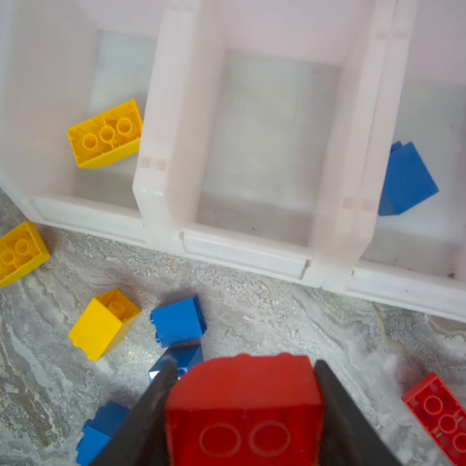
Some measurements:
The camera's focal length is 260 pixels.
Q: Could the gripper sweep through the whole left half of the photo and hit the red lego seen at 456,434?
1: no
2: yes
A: 1
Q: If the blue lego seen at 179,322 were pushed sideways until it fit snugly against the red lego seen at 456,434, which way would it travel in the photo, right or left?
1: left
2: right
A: 2
